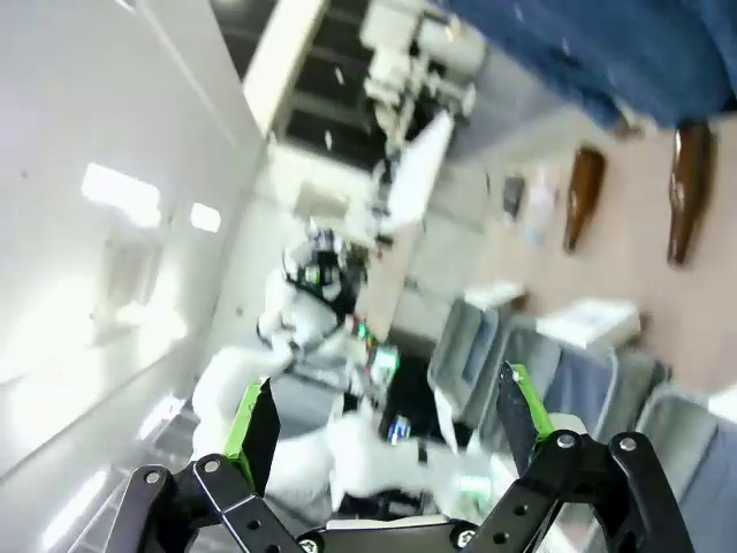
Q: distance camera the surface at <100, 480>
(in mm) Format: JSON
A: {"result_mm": 2851}
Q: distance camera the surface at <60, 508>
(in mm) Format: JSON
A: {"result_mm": 2210}
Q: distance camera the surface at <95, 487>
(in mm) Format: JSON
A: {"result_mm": 2756}
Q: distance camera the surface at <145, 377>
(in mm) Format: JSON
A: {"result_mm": 3638}
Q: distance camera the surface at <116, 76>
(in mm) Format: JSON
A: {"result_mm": 2145}
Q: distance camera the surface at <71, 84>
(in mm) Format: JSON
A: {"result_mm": 1740}
